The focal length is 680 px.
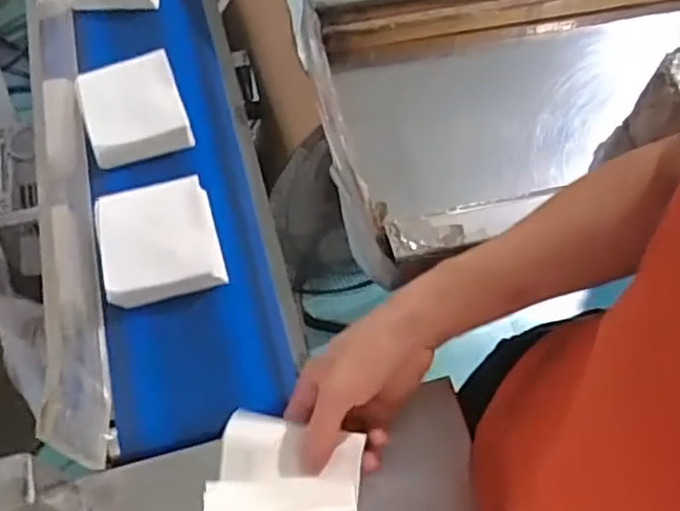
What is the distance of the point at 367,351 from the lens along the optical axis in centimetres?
46.4

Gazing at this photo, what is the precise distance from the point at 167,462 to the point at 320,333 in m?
0.977

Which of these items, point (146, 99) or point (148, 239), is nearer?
point (148, 239)

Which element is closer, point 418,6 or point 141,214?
point 141,214

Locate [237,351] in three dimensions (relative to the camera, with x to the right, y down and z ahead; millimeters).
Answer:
(-89, 83, 587)

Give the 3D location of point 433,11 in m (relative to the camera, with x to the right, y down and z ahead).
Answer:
(0.093, -0.241, 0.670)

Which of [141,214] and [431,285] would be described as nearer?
[431,285]

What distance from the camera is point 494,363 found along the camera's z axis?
63.8 centimetres

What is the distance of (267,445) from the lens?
46.1 cm

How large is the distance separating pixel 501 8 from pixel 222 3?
31.3 cm

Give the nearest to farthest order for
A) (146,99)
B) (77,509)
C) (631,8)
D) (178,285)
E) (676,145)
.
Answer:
(676,145)
(77,509)
(178,285)
(146,99)
(631,8)

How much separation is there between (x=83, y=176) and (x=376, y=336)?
13.01 inches

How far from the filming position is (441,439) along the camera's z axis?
588 mm

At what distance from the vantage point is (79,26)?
733mm

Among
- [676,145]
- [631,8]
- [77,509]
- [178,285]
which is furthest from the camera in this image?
[631,8]

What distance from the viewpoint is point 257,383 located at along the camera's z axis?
585mm

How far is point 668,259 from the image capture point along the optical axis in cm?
29.1

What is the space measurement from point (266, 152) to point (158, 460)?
1.164 ft

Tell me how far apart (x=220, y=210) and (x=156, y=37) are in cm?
23.1

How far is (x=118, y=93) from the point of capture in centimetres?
63.6

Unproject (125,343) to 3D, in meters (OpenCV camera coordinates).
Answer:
(-0.177, 0.073, 0.560)

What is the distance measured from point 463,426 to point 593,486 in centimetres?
27.0

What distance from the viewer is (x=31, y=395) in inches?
28.55
